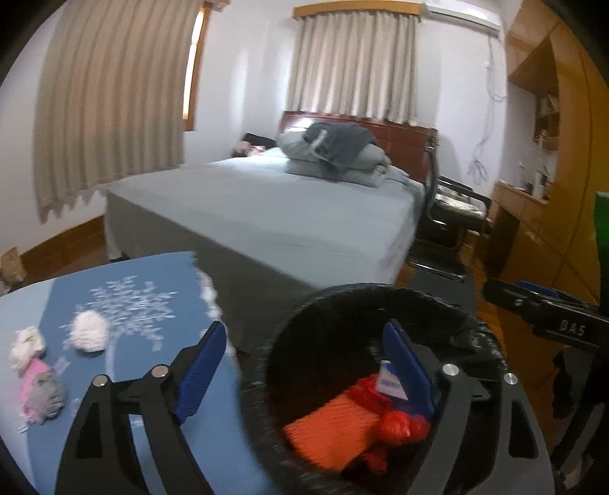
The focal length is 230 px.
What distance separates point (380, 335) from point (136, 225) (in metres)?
1.158

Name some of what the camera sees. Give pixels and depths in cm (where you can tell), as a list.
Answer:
- pink-and-grey scrap [38, 388]
- white paper wad [90, 335]
- blue tablecloth [126, 274]: 32.8 cm
- red bag ball [400, 423]: 23.0 cm

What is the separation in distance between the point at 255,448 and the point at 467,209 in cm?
161.9

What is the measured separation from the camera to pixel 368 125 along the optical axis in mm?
1978

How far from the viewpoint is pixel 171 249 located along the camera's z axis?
0.782 meters

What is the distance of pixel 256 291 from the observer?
1.945 feet

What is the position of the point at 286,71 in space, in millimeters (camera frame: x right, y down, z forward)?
(-217, -2295, 2150)

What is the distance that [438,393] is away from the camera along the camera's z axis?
0.209 feet

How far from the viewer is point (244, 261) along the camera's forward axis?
578 mm

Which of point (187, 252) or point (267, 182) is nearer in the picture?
point (187, 252)

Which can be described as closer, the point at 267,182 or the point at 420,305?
the point at 420,305

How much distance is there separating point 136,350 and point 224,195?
2.685 feet

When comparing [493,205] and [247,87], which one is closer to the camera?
[493,205]

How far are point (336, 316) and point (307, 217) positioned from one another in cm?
47.5

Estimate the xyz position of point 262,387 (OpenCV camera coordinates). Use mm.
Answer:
(-38, 118, 190)

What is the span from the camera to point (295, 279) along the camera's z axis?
20.19 inches

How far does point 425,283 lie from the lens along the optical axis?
1.292 meters

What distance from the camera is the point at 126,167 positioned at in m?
1.445
